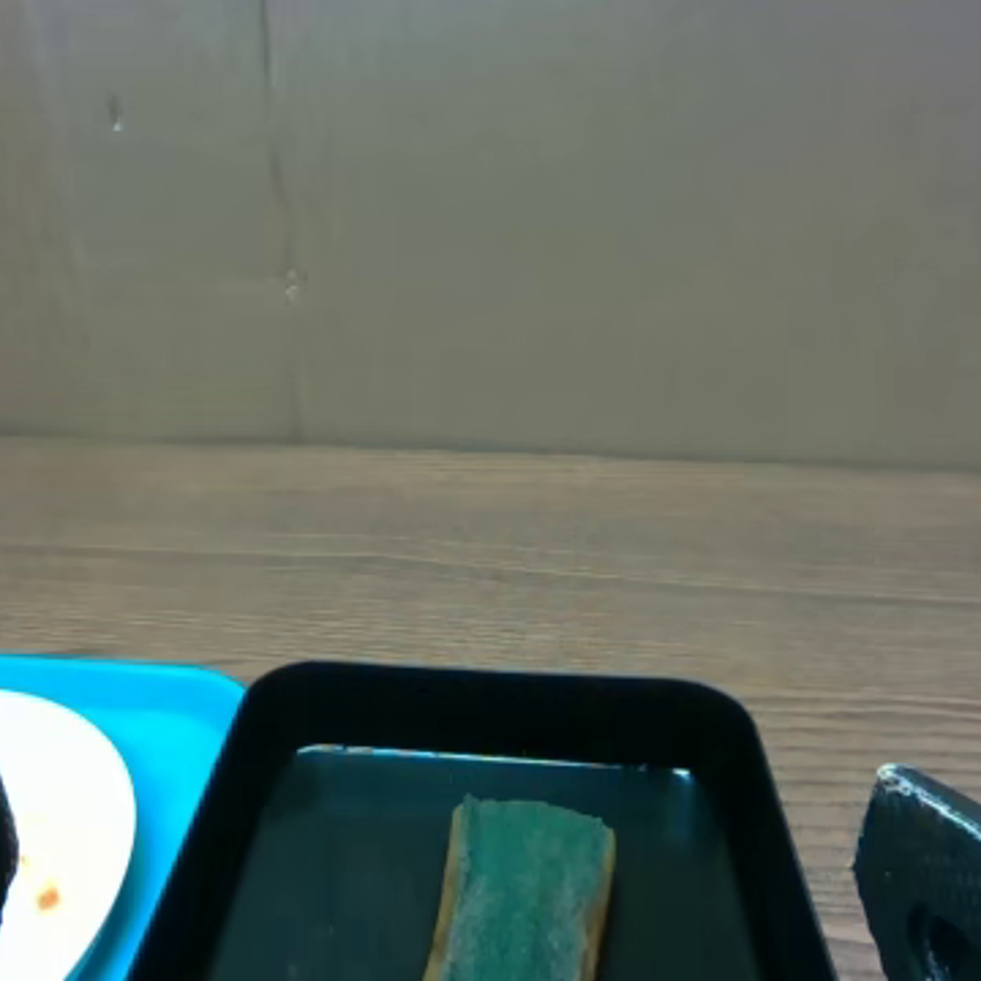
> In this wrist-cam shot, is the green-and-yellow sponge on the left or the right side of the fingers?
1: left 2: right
2: right
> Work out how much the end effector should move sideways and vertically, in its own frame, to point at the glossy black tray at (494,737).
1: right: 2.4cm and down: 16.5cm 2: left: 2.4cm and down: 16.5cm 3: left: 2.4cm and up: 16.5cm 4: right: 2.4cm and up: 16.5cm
1: right: 2.4cm and down: 16.5cm
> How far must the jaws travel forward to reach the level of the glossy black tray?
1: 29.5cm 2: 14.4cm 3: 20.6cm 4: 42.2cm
3: 20.6cm
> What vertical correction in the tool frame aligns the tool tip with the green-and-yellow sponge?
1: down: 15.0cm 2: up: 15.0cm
1: down: 15.0cm
